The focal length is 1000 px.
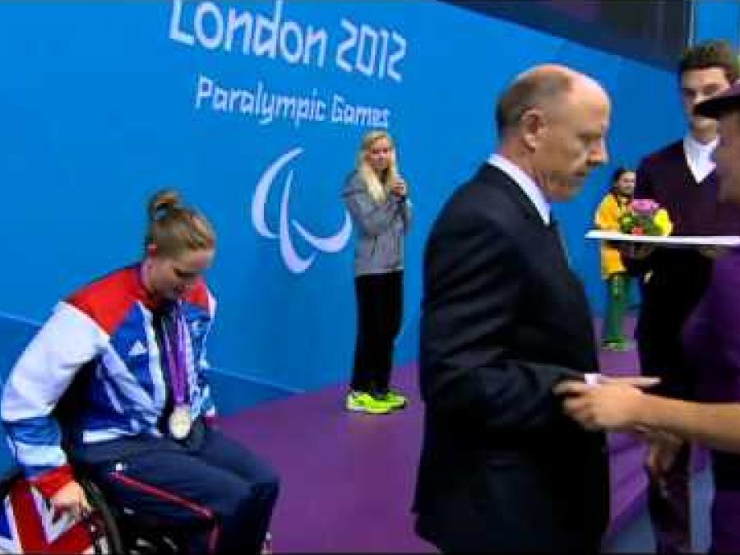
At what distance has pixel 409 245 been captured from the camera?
18.3 feet

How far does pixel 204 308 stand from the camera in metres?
2.52

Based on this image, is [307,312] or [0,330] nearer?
[0,330]

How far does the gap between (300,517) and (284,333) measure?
161 cm

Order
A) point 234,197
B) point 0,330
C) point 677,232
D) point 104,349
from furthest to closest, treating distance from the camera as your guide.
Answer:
point 234,197, point 0,330, point 677,232, point 104,349

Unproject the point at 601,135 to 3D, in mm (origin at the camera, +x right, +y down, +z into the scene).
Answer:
(353, -217, 1549)

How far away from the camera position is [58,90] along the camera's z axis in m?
3.33

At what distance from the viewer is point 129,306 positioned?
86.5 inches

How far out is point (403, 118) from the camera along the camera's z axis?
17.6 feet

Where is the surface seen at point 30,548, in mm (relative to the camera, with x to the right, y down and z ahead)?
(-731, 582, 2123)

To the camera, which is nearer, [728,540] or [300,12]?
[728,540]

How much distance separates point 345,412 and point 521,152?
10.2 feet

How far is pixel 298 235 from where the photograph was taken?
15.4 ft

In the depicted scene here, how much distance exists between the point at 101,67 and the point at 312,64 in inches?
52.7

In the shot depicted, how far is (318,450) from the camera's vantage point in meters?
3.92

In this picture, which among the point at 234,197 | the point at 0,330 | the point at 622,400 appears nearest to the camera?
the point at 622,400

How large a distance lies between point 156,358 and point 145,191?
160 centimetres

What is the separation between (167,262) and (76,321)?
246 millimetres

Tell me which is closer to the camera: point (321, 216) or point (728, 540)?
point (728, 540)

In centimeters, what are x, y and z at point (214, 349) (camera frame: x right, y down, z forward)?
(-66, 30, 422)

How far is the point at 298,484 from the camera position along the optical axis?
3.49m

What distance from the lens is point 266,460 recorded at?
3.75 metres

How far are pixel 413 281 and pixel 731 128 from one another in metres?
4.19
